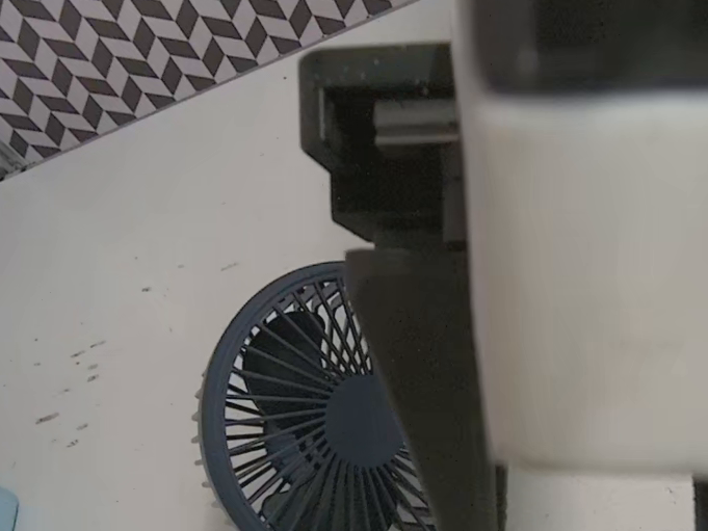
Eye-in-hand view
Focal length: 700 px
(1) Tell me how far it is between point (x=317, y=409) and the navy fan located at (x=319, y=433). Measure in mm. Tell me briefly.
Solution: About 10 millimetres, straight-line.
(2) Tell me how far it is between point (x=105, y=405) and point (x=129, y=397). Measure in mm. Tell me briefly.
Solution: About 20 millimetres, straight-line.
(3) Tell me how far it is between point (x=0, y=436) and point (x=259, y=220). Measure in mm. Tell me briefly.
Solution: About 239 millimetres, straight-line.
(4) Tell me how far it is between point (x=131, y=432) and point (x=134, y=235). Measure in mm. Tell me briefly.
Solution: About 189 millimetres, straight-line.
(5) how far away is the navy fan located at (x=319, y=433) from the camera in this shot
Measure in mm. Tell me briefly.
Solution: Somewhere near 292 millimetres.
(6) Point (x=259, y=220) is less than 300 millimetres from camera, true?
Solution: no
